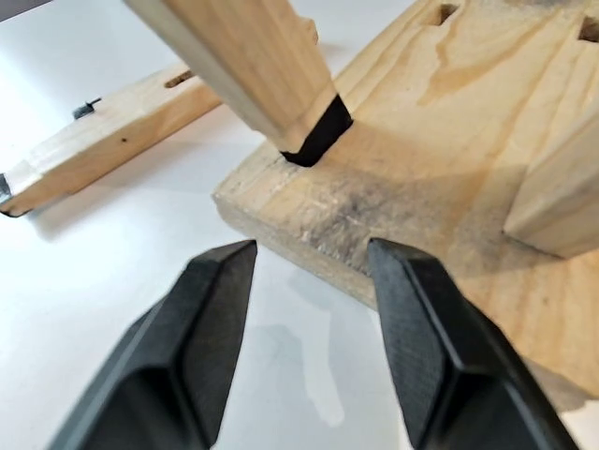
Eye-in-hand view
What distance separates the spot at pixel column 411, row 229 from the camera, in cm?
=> Looks like 11.3 cm.
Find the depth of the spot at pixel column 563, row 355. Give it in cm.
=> 8.3 cm from the camera.
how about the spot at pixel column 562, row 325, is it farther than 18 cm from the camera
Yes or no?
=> No
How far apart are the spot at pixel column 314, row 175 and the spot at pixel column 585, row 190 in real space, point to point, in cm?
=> Around 9.5 cm, point to point.
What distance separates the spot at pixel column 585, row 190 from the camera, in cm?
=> The camera is 7.5 cm from the spot at pixel column 585, row 190.
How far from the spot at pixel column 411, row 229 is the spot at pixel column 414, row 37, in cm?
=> Estimated: 15.6 cm.
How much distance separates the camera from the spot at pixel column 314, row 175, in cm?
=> Close to 13.7 cm.
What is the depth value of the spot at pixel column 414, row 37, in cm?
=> Roughly 19.1 cm from the viewpoint.
